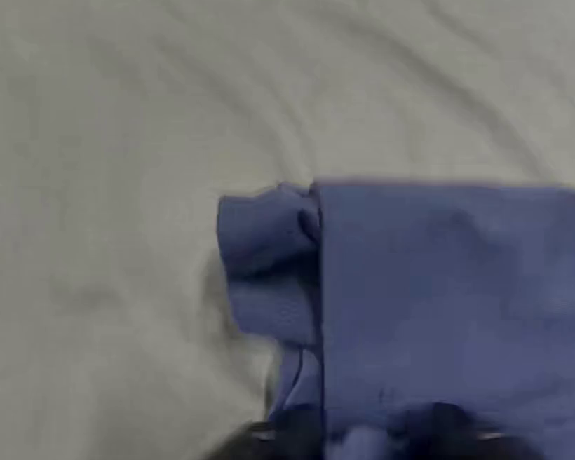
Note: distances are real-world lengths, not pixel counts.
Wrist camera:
dist point (383, 275) to point (383, 117) - 74 mm
camera depth of point (434, 149) - 161 mm
point (536, 85) camera range - 184 mm
depth gap point (383, 117) vs point (459, 325) - 36 mm
